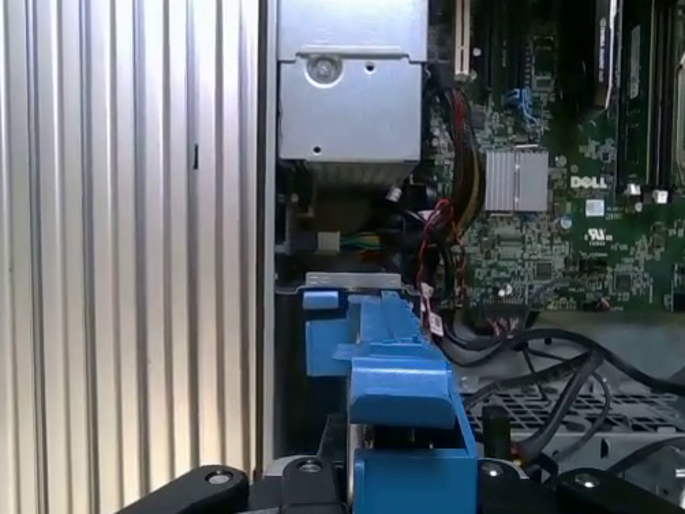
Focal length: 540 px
<question>Farther one, the spot at (566, 507) or the spot at (560, 385)? Tell me briefly.</question>
<answer>I'd go with the spot at (560, 385).</answer>
<question>Which is nearer to us in this shot, the spot at (636, 267) or the blue carrier located at (405, 401)? Tell me briefly.</question>
<answer>The blue carrier located at (405, 401) sits closer.</answer>
<question>So how far away from us is the spot at (561, 276) in this picture? Round it. Tell me briefly.</question>
<answer>Close to 39cm.</answer>
<question>quick q: the spot at (490, 509) farther from cam than the spot at (156, 450)? (Y/N)</question>
<answer>N</answer>
